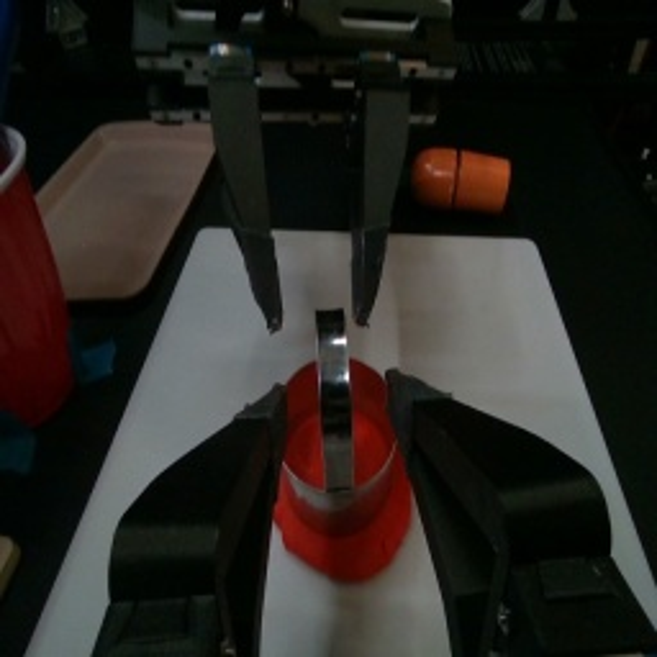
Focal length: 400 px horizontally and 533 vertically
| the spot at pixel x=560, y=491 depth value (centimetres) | 7.3 |
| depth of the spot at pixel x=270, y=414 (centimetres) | 11.8 |
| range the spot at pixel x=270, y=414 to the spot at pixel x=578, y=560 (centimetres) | 7.9 |
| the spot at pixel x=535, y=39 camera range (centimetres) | 50.4 |
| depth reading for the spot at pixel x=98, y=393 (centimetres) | 23.8 |
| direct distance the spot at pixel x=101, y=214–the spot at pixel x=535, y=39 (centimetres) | 52.6 |
